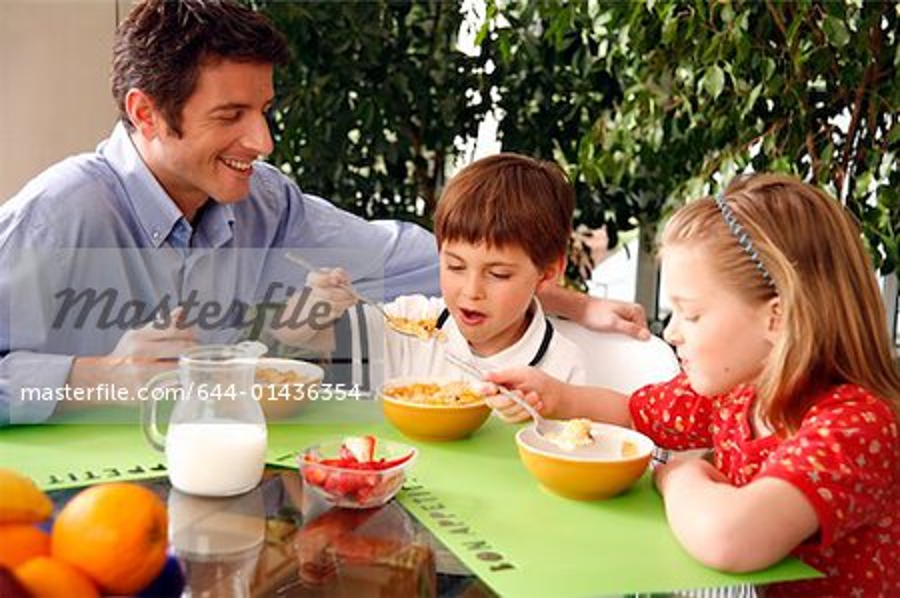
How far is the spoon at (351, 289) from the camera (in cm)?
158.7
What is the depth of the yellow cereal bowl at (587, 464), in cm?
105.3
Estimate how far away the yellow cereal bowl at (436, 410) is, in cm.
125.1
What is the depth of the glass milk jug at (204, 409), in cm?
105.5
